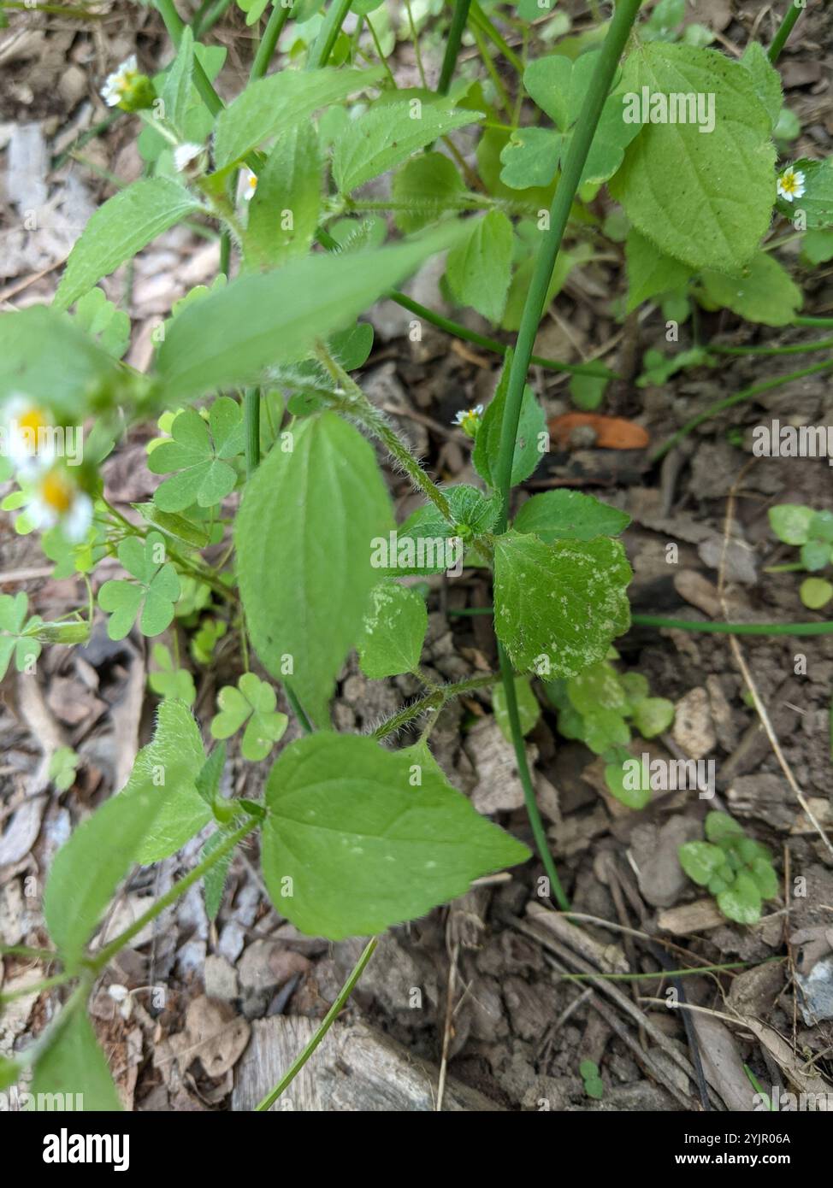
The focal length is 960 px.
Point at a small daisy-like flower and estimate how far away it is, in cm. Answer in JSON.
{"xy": [60, 504], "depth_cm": 11.0}
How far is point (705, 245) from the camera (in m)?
0.176
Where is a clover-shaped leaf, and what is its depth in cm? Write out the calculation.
Position in the image: (198, 457)
Opposite edges: (167, 511), (232, 399)
Size in pixels = √((232 − 167)² + (511 − 399)²) = 129 px
Real size ≈ 2.7 cm
Distance = focal length × real size / size in pixels = 960 × 2.7 / 129 = 20.1 cm
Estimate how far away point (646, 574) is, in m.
0.229
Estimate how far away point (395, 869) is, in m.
0.134
